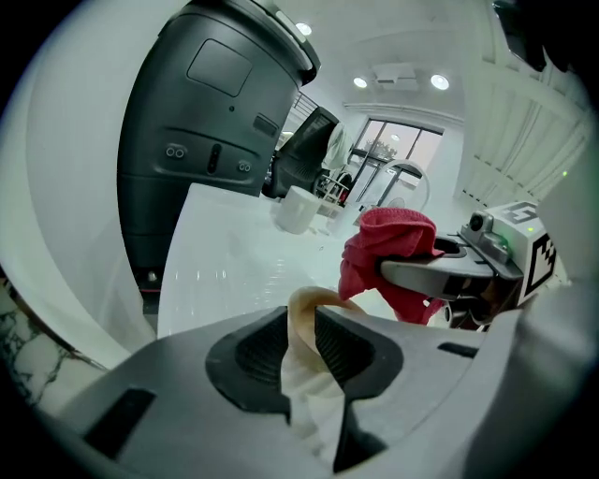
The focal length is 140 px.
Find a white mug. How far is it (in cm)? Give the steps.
Pixel: (300, 205)
Endpoints: (281, 202), (311, 219)
Size in the image = √((311 - 281)² + (219 - 202)²) = 34 px
Real size ≈ 8.1 cm
Depth = focal length × real size / size in the image = 140 × 8.1 / 34 = 33.4 cm
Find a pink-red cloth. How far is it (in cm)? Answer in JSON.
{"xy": [389, 232], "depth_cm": 9.6}
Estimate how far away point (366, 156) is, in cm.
488.6
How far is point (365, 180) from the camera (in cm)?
493.6
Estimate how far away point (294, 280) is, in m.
0.220
